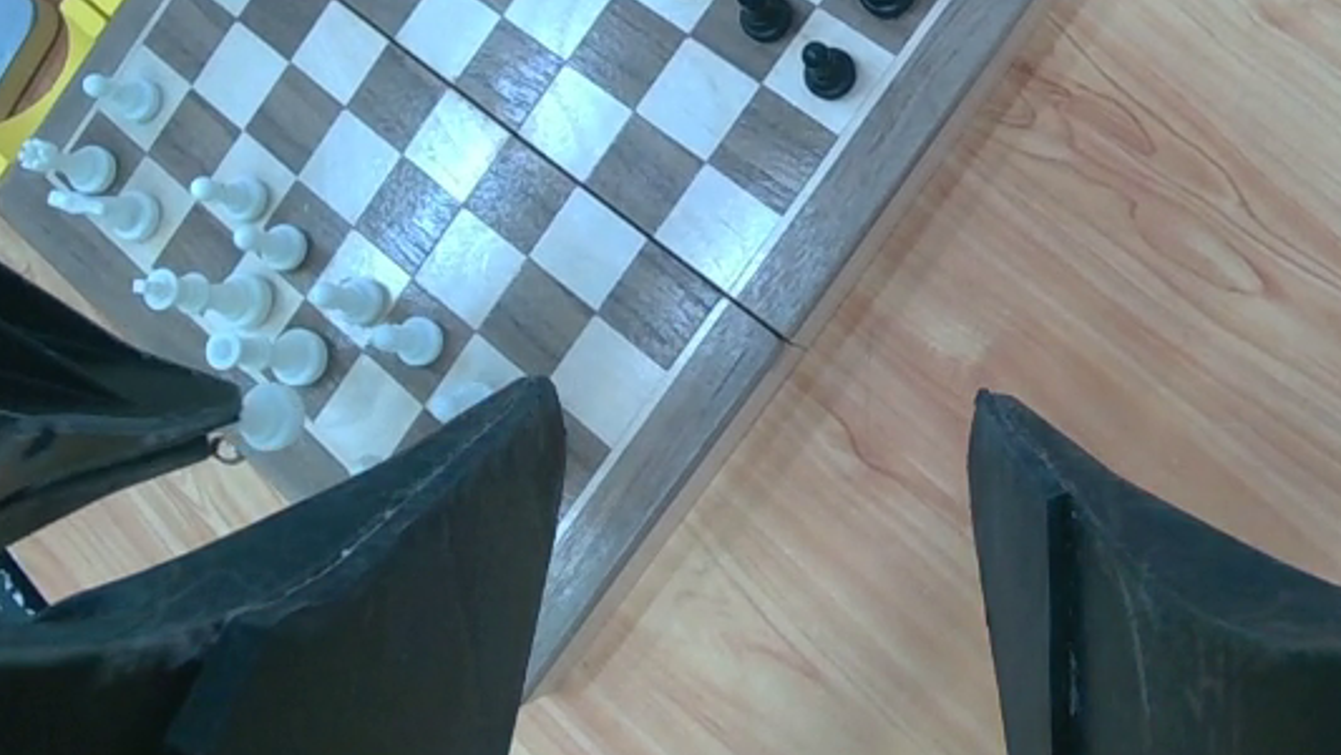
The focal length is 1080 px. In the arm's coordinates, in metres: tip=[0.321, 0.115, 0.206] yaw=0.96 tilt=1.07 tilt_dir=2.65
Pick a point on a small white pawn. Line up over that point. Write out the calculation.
Small white pawn: at (84, 169)
Where the gripper would land: (923, 445)
Error right in the image ≈ -0.302 m
Error up in the image ≈ 0.100 m
Image right, in the arm's axes = (cos(yaw), sin(yaw)) = (cos(0.96), sin(0.96)) = (0.574, 0.819)
Image up, in the arm's axes = (-sin(yaw), cos(yaw)) = (-0.819, 0.574)
Move = error right × image right + error up × image up = -0.302 × (0.574, 0.819) + 0.100 × (-0.819, 0.574) = (-0.255, -0.190) m
New position = tip + move = (0.321, 0.115) + (-0.255, -0.190) = (0.066, -0.075) m
Length of the move = √((-0.255)² + (-0.190)²) = 0.318 m
Lined up before moving (within 0.02 m)? 0.318 ≥ 0.02, so no
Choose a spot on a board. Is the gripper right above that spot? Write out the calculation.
Board: at (529, 139)
Where the gripper would land: (923, 445)
Error right in the image ≈ -0.124 m
Error up in the image ≈ 0.099 m
Image right, in the arm's axes = (cos(yaw), sin(yaw)) = (cos(0.96), sin(0.96)) = (0.574, 0.819)
Image up, in the arm's axes = (-sin(yaw), cos(yaw)) = (-0.819, 0.574)
Move = error right × image right + error up × image up = -0.124 × (0.574, 0.819) + 0.099 × (-0.819, 0.574) = (-0.152, -0.045) m
New position = tip + move = (0.321, 0.115) + (-0.152, -0.045) = (0.169, 0.070) m
Length of the move = √((-0.152)² + (-0.045)²) = 0.159 m
Lined up (within 0.02 m)? 0.159 ≥ 0.02, so no
